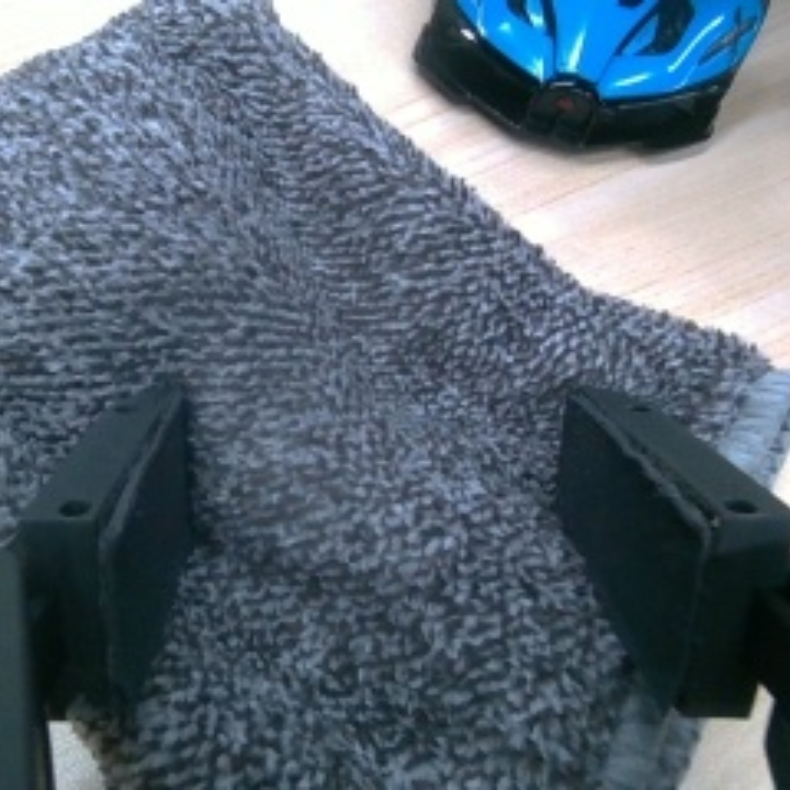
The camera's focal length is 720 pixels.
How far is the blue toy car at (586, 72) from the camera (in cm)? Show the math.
Actual span ≈ 6.3 cm
Endpoints: (426, 72), (732, 72)
Span in pixels = 732 − 426 = 306 px
Depth = focal length × actual span / span in pixels = 720 × 6.3 / 306 = 14.8 cm
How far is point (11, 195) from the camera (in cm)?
9.8
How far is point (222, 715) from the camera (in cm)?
7.9
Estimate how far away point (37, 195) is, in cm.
9.8
